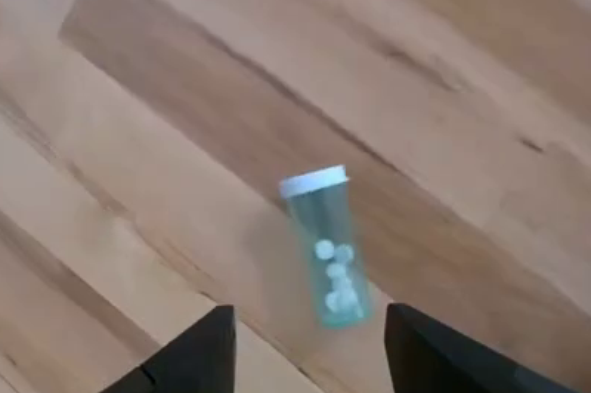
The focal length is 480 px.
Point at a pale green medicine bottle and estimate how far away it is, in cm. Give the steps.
Location: (313, 191)
Endpoints: (310, 172), (348, 324)
Span in the image = √((348 - 310)² + (324 - 172)²) = 157 px
Physical span ≈ 6.8 cm
Depth = focal length × physical span / span in the image = 480 × 6.8 / 157 = 20.8 cm
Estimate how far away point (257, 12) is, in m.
0.201
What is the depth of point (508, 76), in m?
0.185
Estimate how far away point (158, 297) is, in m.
0.228
